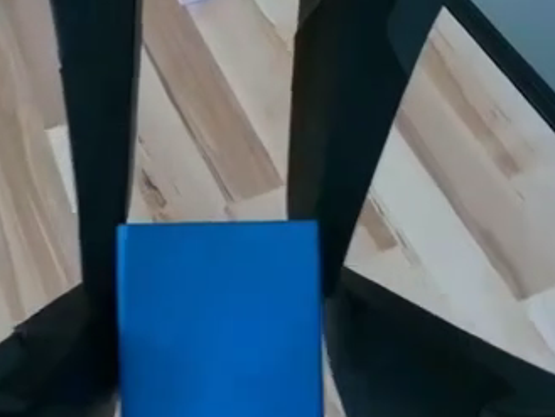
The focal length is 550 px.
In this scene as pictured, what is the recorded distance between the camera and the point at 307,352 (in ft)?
0.298

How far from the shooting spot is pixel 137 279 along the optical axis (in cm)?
8.5

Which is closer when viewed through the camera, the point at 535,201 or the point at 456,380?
the point at 456,380

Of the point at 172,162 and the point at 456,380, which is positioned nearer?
the point at 456,380

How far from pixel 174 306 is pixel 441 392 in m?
0.039

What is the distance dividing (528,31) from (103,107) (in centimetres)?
43.1

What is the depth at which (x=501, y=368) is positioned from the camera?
0.240 feet

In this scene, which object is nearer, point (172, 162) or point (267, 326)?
point (267, 326)

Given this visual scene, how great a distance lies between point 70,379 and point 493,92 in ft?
1.323

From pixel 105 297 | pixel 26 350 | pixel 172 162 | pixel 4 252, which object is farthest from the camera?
pixel 172 162

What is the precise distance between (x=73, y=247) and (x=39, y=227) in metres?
0.027

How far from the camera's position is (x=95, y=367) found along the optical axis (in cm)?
7.4

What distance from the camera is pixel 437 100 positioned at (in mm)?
403

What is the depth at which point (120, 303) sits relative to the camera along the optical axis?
0.084 meters

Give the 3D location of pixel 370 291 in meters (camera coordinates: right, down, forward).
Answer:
(0.015, 0.014, 0.098)

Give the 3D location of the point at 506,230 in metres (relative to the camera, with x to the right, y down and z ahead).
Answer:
(0.138, 0.013, 0.363)

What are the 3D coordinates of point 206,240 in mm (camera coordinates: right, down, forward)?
(-12, 5, 88)

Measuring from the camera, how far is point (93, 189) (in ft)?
0.293

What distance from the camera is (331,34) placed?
104 mm

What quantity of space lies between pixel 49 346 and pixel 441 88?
0.384 meters

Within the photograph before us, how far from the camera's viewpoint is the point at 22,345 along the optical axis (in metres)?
0.066

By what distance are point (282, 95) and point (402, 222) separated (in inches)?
4.70

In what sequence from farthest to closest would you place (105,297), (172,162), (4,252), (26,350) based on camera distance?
(172,162), (4,252), (105,297), (26,350)
